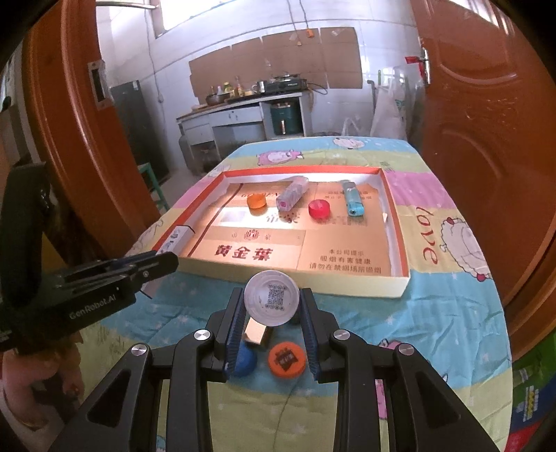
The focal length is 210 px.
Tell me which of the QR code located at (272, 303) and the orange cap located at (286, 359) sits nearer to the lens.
The QR code.
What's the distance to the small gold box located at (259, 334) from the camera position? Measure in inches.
6.4 inches.
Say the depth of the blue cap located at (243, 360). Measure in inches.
5.9 inches.
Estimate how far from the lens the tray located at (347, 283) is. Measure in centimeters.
17.7 centimeters.
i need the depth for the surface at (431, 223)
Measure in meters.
0.241 meters.
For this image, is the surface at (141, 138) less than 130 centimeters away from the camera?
No.
